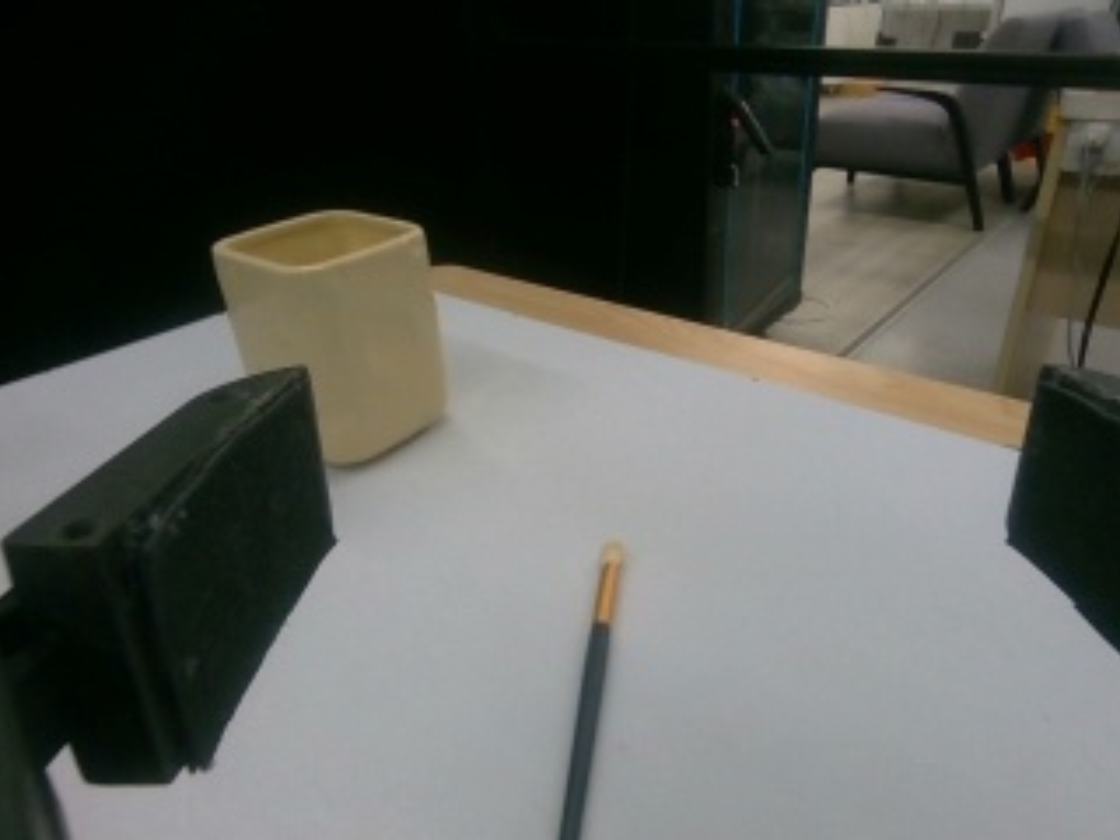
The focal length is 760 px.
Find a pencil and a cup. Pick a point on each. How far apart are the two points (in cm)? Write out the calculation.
Pencil: at (614, 554), depth ≈ 32.2 cm
Cup: at (323, 271), depth ≈ 34.0 cm
Difference across the image ≈ 17.9 cm
Depth difference = 34.0 - 32.2 = 1.8 cm
Distance = √(difference across the image² + depth difference²) = √(17.9² + 1.8²) = 18.0 cm
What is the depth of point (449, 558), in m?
0.333
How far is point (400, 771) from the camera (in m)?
0.242
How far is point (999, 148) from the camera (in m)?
3.327
